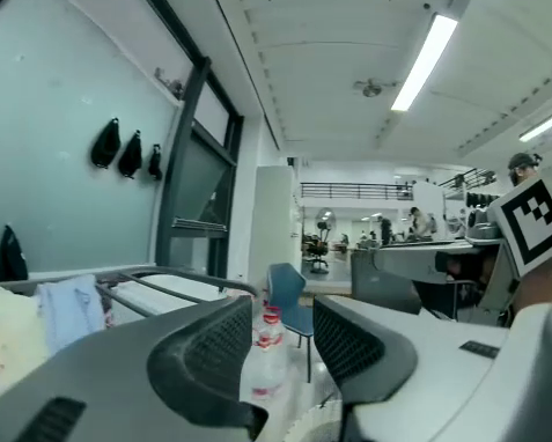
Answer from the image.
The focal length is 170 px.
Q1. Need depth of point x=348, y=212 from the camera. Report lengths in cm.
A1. roughly 651.6 cm

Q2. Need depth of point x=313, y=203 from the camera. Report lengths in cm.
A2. roughly 722.8 cm

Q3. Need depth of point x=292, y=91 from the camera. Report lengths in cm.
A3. roughly 194.3 cm

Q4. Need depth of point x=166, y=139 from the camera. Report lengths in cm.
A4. roughly 105.3 cm

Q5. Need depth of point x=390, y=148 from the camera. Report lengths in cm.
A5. roughly 287.2 cm

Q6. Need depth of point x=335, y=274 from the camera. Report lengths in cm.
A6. roughly 352.4 cm

